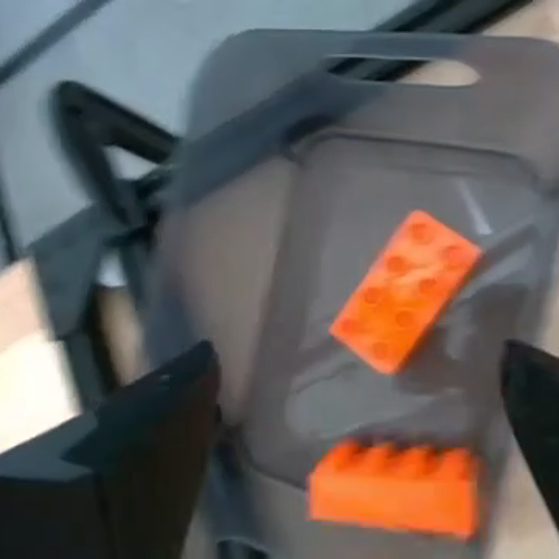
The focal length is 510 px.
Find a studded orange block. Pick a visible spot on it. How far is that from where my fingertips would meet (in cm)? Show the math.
Where the fingertips would meet: at (359, 371), depth ≈ 11.0 cm
Studded orange block: at (427, 258), depth ≈ 20.3 cm
Ahead = object depth − fingertip depth = 20.3 − 11.0 = 9.3 cm
Right of the fingertips ≈ 3.6 cm
Down from the fingertips ≈ -2.9 cm
Straight-line distance = √(ahead² + right² + down²) = √(9.3² + 3.6² + (-2.9)²) = 10.4 cm
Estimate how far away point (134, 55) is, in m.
1.356
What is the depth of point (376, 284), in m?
0.211
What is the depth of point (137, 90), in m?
1.342
